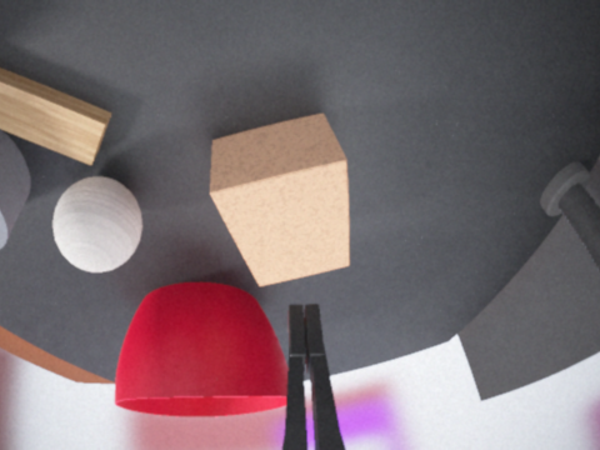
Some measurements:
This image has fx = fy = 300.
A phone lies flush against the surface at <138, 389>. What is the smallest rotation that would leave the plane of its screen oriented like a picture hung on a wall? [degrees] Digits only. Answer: 1
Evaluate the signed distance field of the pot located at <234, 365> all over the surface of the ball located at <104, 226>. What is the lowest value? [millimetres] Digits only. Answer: 95
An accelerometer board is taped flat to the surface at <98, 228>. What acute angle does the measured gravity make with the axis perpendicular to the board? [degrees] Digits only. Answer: 49
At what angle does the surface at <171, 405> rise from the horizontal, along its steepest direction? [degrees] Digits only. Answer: 88
